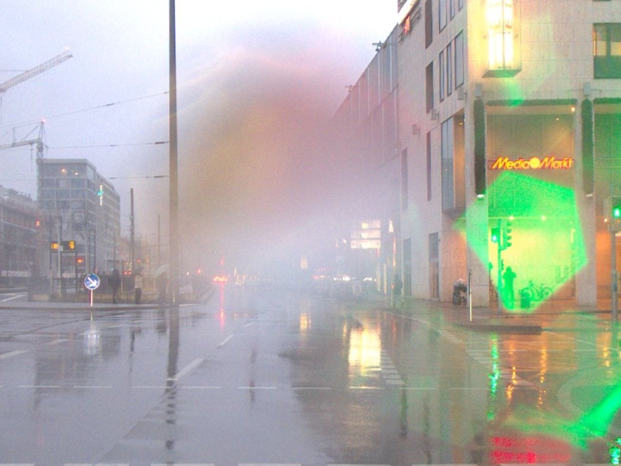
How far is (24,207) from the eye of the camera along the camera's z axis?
3787cm

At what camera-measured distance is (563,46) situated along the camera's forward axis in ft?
34.8

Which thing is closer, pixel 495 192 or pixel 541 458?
pixel 541 458

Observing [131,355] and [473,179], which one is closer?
[131,355]

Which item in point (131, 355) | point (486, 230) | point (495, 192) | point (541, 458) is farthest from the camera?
point (495, 192)

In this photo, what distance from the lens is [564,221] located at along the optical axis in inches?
2049

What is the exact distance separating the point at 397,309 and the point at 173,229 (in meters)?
16.8

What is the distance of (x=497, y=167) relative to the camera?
48519mm

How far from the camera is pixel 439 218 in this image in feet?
169

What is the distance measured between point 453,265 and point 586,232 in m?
7.93

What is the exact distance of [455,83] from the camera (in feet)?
158

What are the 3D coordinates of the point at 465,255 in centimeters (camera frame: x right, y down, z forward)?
(827, 118, 5078)

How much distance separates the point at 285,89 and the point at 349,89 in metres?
3.78

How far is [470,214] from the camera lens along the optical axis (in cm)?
4511

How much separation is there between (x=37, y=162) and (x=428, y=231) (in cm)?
2446

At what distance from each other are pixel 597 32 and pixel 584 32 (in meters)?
0.15

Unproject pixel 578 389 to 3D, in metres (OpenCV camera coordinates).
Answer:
(3.47, 1.94, 12.30)

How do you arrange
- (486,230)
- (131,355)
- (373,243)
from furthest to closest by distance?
(373,243) > (486,230) > (131,355)

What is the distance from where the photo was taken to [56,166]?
38.1 metres

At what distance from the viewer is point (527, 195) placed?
48.5 m

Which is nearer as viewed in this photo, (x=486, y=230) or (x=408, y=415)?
(x=486, y=230)

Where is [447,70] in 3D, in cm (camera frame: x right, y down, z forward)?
(715, -802, 4972)

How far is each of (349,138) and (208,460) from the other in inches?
1940
